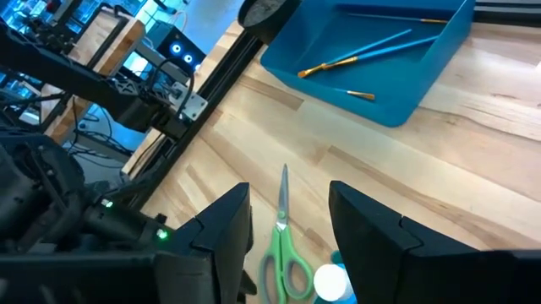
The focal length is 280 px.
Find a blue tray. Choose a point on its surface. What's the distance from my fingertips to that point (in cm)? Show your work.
Where the fingertips would meet: pixel (296, 196), depth ~ 10.9 cm
Blue tray: pixel (330, 28), depth ~ 49.6 cm
Forward = object depth - fingertip depth = 49.6 - 10.9 = 38.7 cm
Right of the fingertips ~ 9.9 cm
Down from the fingertips ~ -23.8 cm
Straight-line distance = sqrt(forward**2 + right**2 + down**2) = sqrt(38.7**2 + 9.9**2 + (-23.8)**2) = 46.5 cm
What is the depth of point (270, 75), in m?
0.542
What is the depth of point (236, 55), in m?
0.624
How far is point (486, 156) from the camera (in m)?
0.280
